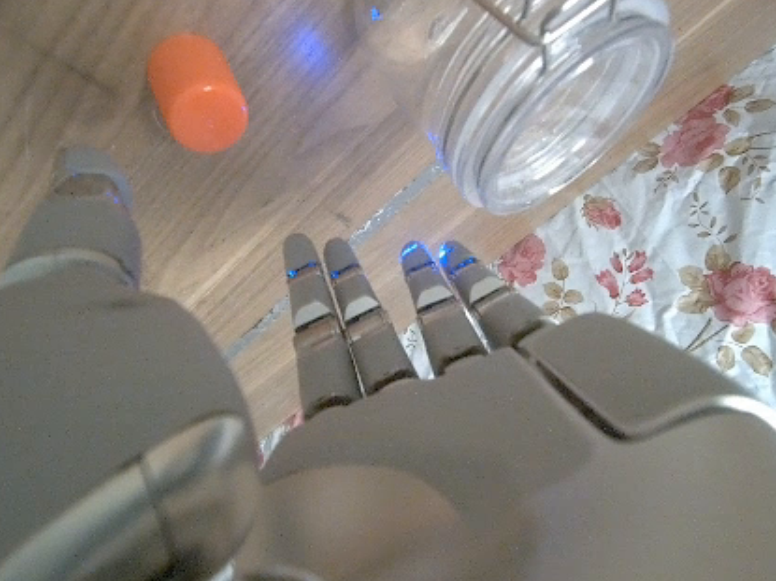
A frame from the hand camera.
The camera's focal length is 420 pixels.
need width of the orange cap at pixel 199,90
2.5 cm

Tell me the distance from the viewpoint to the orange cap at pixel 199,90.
13.1 cm

